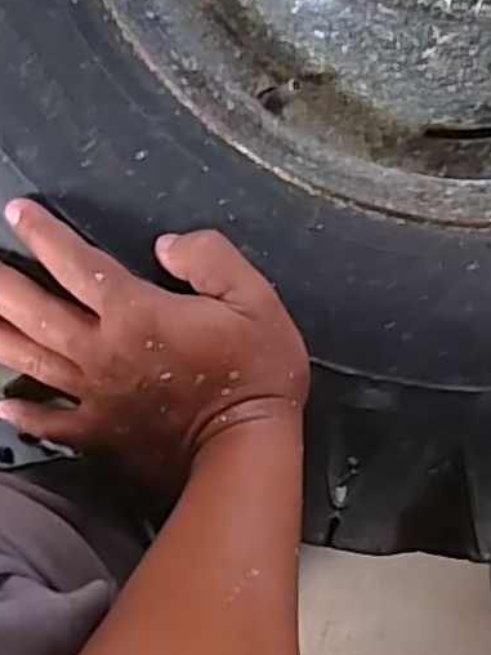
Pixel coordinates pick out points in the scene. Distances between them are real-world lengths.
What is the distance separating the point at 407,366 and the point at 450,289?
0.144 feet

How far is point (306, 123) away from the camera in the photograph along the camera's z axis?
442 mm

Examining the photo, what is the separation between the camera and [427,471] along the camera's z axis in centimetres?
39.3

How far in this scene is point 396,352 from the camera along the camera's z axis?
14.91 inches

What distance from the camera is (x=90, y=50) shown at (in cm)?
38.0

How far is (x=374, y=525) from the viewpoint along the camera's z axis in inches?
15.80

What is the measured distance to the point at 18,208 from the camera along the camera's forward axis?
0.357 meters

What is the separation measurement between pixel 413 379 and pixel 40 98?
21.8 centimetres

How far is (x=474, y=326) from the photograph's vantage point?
380mm

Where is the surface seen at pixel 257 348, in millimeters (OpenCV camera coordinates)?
(6, 8, 338)

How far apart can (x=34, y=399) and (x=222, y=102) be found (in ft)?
0.572

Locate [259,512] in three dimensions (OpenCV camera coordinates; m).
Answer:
(0.006, 0.066, 0.293)

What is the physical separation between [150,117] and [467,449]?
0.223 m

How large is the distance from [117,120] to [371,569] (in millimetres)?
394

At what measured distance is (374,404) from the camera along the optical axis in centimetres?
38.1

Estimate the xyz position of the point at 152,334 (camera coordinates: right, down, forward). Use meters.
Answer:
(-0.039, 0.002, 0.344)

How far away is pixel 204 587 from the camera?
251 mm
